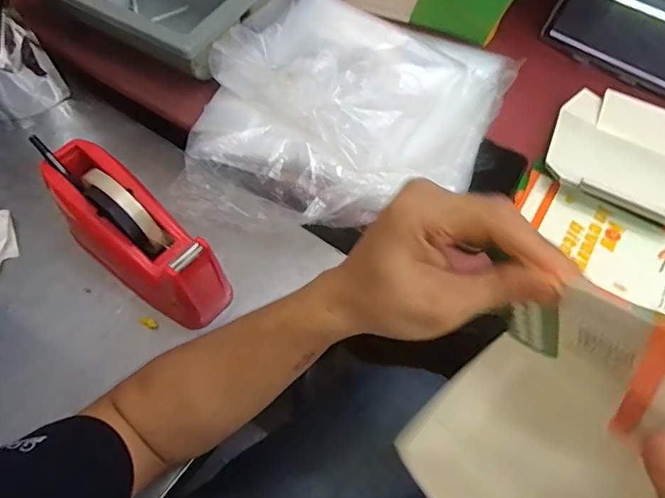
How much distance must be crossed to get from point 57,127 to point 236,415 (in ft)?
1.660

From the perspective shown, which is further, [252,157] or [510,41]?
[510,41]

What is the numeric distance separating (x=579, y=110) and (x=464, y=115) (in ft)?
0.509

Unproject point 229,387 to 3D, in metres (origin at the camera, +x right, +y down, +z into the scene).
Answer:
(-0.070, 0.093, 0.327)

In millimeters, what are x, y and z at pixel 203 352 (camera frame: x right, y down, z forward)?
(-87, 70, 329)

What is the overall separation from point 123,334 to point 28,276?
128 mm

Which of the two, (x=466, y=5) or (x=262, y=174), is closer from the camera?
(x=262, y=174)

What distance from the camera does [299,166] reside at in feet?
1.732

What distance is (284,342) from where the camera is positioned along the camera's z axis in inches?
11.66

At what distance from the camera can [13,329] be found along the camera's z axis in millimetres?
482

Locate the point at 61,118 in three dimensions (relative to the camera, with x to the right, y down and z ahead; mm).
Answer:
(-362, -174, 638)

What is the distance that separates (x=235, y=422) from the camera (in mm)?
350

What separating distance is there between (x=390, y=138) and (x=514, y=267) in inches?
13.99

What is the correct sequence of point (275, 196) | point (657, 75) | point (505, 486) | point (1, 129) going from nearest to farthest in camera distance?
1. point (505, 486)
2. point (275, 196)
3. point (1, 129)
4. point (657, 75)

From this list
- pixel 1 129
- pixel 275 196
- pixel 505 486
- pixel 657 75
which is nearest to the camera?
pixel 505 486

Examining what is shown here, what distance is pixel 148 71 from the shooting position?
642 millimetres

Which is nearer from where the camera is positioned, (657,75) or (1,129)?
(1,129)

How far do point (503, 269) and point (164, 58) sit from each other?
22.17 inches

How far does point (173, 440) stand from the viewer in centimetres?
34.8

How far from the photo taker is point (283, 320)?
0.943 feet

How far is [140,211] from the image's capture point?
1.474 feet

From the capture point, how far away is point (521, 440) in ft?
1.107

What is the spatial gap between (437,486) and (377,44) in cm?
51.1
